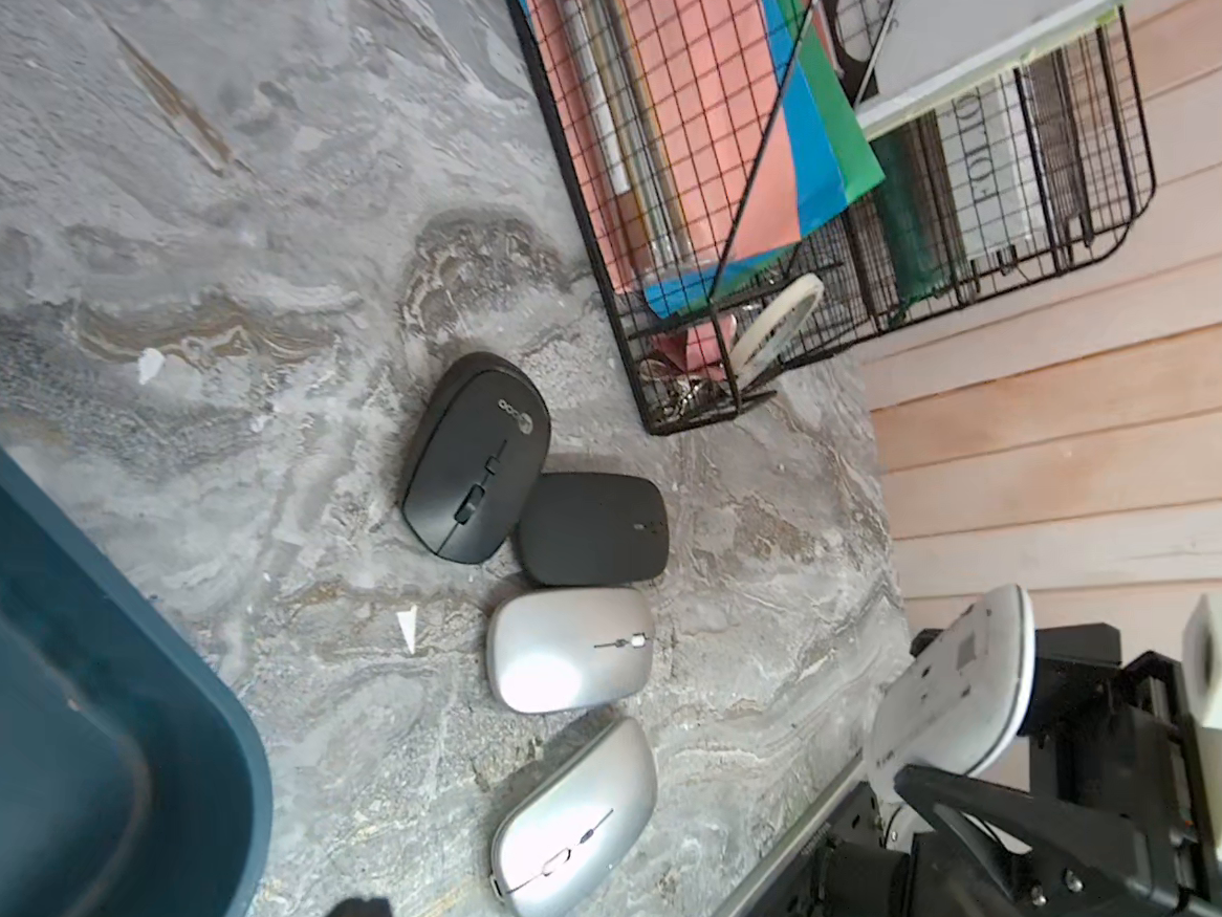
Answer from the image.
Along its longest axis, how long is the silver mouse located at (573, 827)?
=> Around 10.2 cm
